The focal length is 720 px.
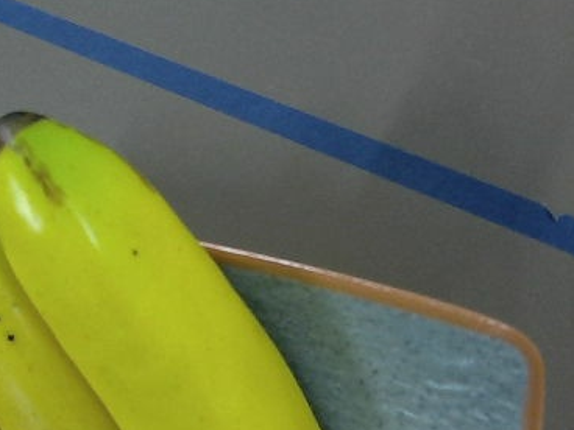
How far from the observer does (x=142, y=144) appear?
0.853 ft

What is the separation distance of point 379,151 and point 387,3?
4.7 centimetres

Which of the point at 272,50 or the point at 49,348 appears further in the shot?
the point at 272,50

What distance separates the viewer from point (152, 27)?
261 mm

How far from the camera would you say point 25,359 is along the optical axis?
172 mm

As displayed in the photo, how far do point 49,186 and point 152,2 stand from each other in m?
0.129

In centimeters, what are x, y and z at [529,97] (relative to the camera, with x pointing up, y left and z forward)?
(3.5, -7.2, 22.1)

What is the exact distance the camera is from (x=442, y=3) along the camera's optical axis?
0.756 feet

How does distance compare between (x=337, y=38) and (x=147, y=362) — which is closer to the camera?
(x=147, y=362)

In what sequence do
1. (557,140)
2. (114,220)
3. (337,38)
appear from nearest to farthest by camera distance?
(114,220), (557,140), (337,38)

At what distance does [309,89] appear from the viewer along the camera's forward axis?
242mm

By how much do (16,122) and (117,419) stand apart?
7.2 cm

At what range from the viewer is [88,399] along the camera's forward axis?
0.171m

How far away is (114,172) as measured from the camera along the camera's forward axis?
160 mm

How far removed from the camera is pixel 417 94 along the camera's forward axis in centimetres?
23.1

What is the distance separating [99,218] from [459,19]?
13.4cm

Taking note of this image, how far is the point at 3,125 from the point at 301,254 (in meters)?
0.111

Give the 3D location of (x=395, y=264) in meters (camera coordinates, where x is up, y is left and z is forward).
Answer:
(-0.016, -0.034, 0.231)

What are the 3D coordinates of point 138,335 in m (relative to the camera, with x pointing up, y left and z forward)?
(-0.026, 0.032, 0.155)

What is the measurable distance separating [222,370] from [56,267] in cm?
4.3

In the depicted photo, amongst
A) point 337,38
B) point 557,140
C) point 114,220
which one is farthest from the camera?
point 337,38

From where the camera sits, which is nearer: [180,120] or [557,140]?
[557,140]

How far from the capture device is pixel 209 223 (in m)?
0.250
